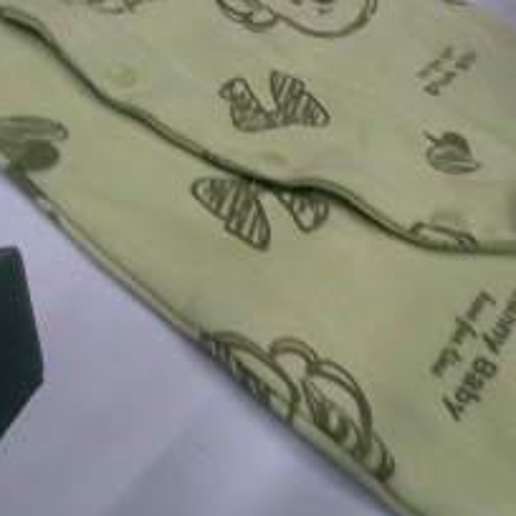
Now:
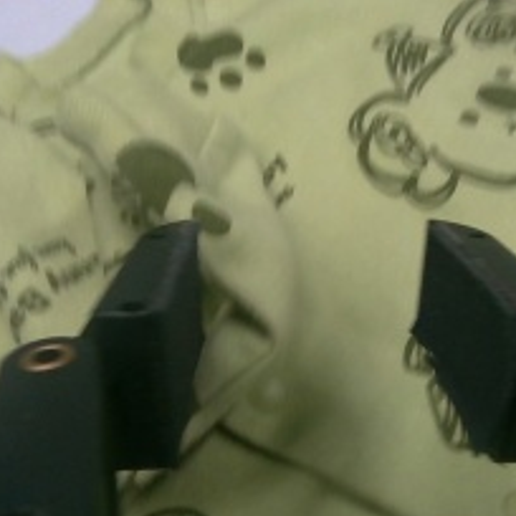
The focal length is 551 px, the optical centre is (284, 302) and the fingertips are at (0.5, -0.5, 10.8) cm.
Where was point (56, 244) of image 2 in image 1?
out of view
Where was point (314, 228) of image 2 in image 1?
[174, 21]
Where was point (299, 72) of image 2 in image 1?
out of view
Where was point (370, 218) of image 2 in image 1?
[217, 26]
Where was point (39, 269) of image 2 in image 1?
out of view
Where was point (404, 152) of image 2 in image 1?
[246, 0]
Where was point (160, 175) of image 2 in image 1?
out of view
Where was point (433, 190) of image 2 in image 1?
[261, 22]
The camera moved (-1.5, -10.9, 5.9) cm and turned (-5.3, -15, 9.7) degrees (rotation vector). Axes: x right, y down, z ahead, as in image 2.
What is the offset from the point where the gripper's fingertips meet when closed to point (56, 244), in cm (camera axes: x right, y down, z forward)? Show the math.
Same point in image 1: out of view, so can't triangulate
Depth by eye ≈ 14.7 cm
Right of the camera = (x - centre x) * depth / focal length = (56 - 284) * 14.7 / 551 = -6.1 cm
Down from the camera = (y - centre y) * depth / focal length = (244 - 302) * 14.7 / 551 = -1.5 cm
Offset = (right, down, depth) - fingertips = (-6.1, -1.5, 14.7) - (0.5, -0.5, 10.8) = (-6.6, -1.0, 3.9) cm
If I closed now, would that point be between the fingertips? no
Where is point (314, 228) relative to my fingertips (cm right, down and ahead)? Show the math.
Same point in image 1: (174, 21)
Lens distortion: small
With the camera's turn undone = (174, 21) rotated by (5.3, 15, -9.7) degrees = (266, -26)
Parallax in y = -26 - 228 = -254 px
Pixels from centre = -26 - 302 = -328 px
Depth = (focal length * move down - pixels from centre * move ahead) / parallax = (551 * (-10.9) - (-328) * 5.9) / (-254) = (-6005.9 - (-1935.2)) / (-254) = -4070.7 / (-254) = 16.0 cm
Right of the camera = (x - centre x) * depth / focal length = (314 - 284) * 16.0 / 551 = 0.9 cm
Down from the camera = (y - centre y) * depth / focal length = (228 - 302) * 16.0 / 551 = -2.1 cm
Offset = (right, down, depth) - fingertips = (0.9, -2.1, 16.0) - (0.5, -0.5, 10.8) = (0.4, -1.6, 5.2) cm
If I closed now, would that point be between the fingertips? no
